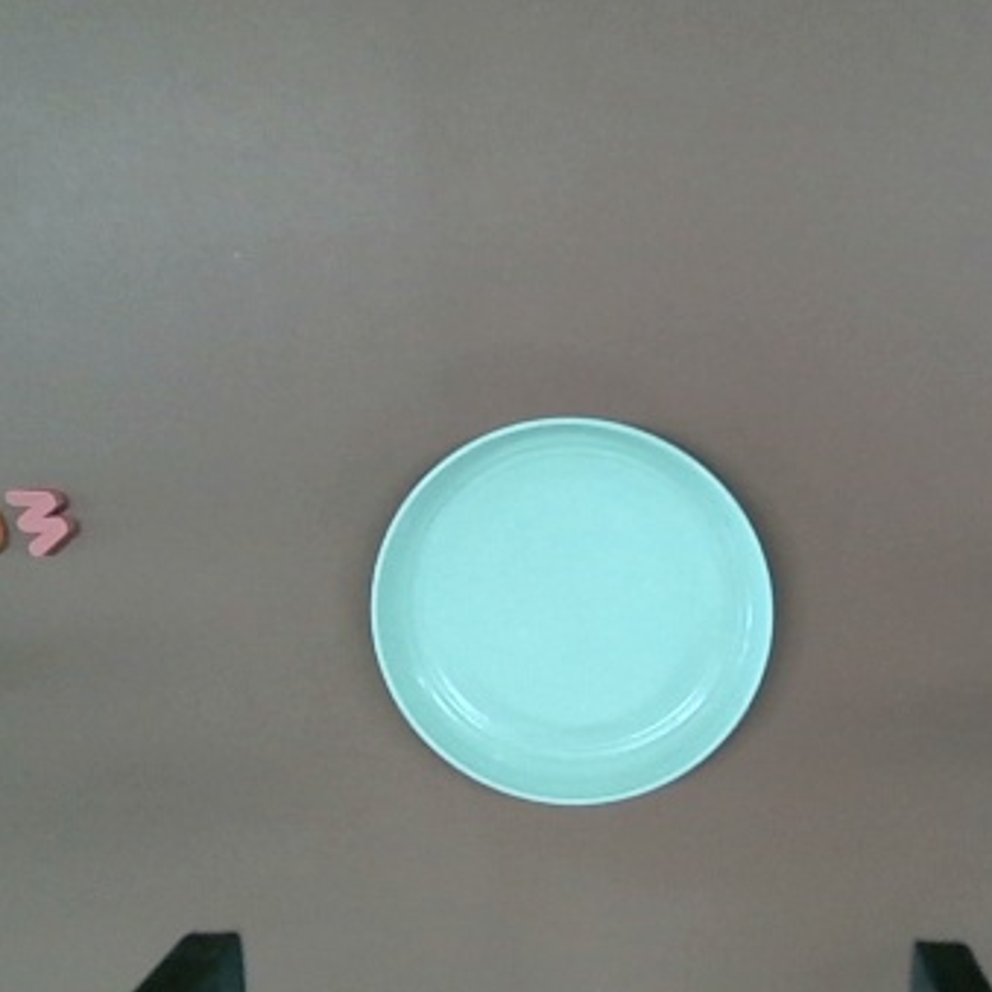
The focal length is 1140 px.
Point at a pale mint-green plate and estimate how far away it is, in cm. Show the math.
Pixel: (575, 586)
Endpoints: (373, 611), (771, 611)
Span in the image = 771 - 373 = 398 px
Real span ≈ 19.8 cm
Depth = focal length × real span / span in the image = 1140 × 19.8 / 398 = 56.7 cm
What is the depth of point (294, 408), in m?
0.56
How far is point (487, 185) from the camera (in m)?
0.54
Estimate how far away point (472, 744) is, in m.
0.59
